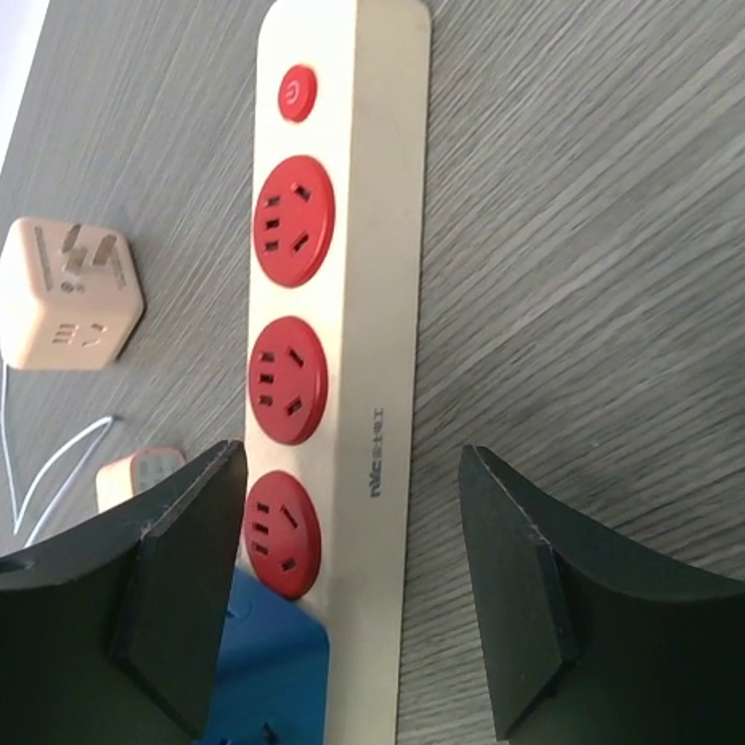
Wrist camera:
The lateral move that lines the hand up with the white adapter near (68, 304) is 13.6 cm left.
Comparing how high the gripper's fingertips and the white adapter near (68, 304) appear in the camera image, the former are lower.
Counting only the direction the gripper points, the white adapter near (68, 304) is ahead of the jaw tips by 13.5 cm.
